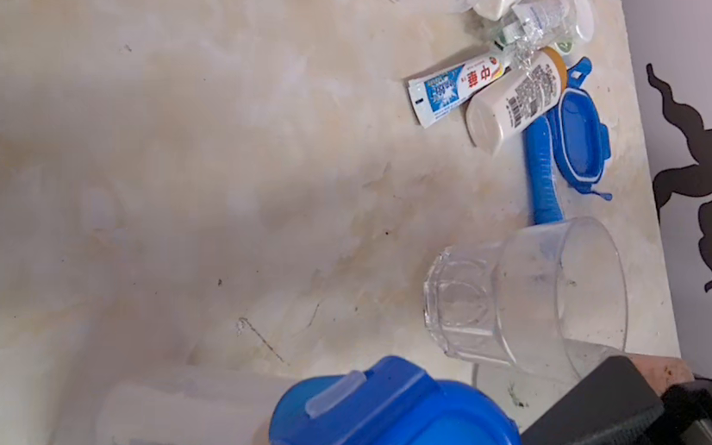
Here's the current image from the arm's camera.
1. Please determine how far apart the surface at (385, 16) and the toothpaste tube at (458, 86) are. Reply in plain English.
6.7 centimeters
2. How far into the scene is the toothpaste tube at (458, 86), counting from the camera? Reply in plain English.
About 38.3 centimeters.
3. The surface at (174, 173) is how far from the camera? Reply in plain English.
24.4 centimeters or so.
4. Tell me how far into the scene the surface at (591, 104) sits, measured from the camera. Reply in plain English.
Approximately 53.1 centimeters.
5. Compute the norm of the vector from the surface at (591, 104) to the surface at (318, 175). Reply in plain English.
The distance is about 33.7 centimeters.
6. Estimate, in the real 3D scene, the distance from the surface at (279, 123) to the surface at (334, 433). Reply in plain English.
Best guess: 19.8 centimeters.
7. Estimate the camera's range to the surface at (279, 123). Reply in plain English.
28.7 centimeters from the camera.
